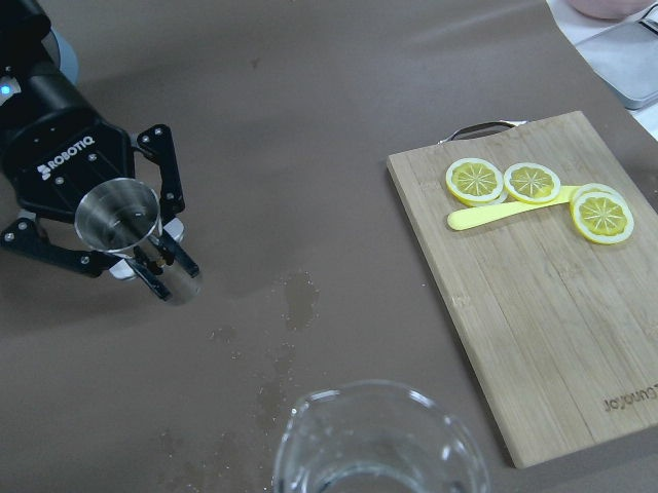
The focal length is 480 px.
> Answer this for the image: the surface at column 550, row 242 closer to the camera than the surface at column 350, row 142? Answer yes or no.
Yes.
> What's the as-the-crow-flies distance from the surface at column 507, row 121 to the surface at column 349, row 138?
Approximately 18.7 cm.
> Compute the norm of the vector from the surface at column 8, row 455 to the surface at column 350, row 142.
Approximately 45.2 cm.
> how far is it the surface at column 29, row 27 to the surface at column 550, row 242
Approximately 45.7 cm.
